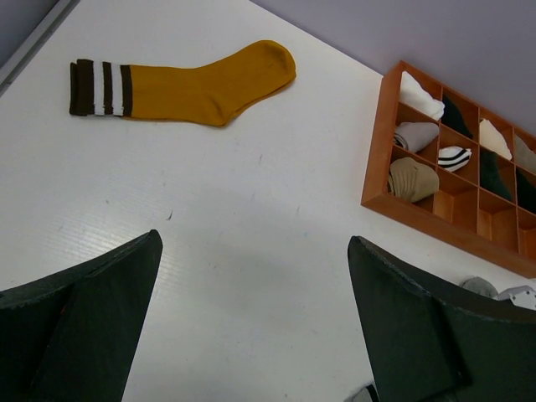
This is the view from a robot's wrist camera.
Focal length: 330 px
What forward distance along the gripper's pointing direction separates the fingertips from the striped cuff seen at x=101, y=84?
a: 0.28 m b: 0.61 m
a: 0.28 m
What forward distance along the gripper's pointing direction separates the fingertips from the sock seen at x=211, y=94?
a: 0.31 m b: 0.66 m c: 1.40 m d: 2.94 m
a: 0.31 m
Find the left/right offset of the sock seen at x=211, y=94 relative to the tips of the gripper.
a: right by 0.07 m b: left by 0.07 m
b: left by 0.07 m
Please report the left/right offset of the striped cuff seen at x=101, y=84 from the gripper.
a: right by 0.20 m b: left by 0.20 m
b: left by 0.20 m
